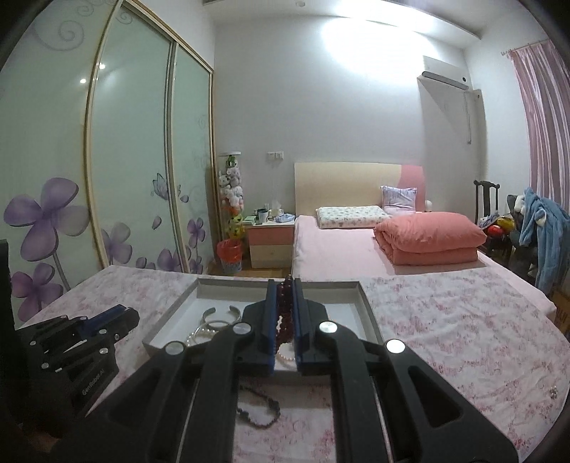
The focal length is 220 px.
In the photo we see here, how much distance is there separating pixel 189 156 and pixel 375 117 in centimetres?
194.6

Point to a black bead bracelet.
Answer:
[258, 409]

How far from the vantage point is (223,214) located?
230.1cm

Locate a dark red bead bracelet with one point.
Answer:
(284,313)

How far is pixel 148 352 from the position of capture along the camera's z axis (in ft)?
0.769

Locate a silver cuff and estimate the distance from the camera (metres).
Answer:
(218, 313), 0.363 metres

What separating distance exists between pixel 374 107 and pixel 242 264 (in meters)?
2.256

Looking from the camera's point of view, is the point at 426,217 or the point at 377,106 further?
the point at 377,106

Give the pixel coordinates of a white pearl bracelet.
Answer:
(199,334)

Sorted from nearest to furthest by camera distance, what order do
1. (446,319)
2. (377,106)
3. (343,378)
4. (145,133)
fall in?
(343,378), (446,319), (145,133), (377,106)

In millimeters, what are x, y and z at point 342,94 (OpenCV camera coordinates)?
(627, -1487, 1970)

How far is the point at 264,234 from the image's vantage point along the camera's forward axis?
2.096 meters

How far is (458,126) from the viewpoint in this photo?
187.6cm

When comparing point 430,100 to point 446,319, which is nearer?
point 446,319

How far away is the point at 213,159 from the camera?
2.217 meters

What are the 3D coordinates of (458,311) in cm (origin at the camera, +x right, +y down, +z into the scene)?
(32.8, 14.7, 29.5)

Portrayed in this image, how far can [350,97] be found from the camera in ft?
6.454

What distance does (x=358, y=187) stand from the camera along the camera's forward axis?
2.153 meters

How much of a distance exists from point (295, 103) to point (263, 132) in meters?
0.472

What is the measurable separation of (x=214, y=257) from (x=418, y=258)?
1959 millimetres

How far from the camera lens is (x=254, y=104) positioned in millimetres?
2073
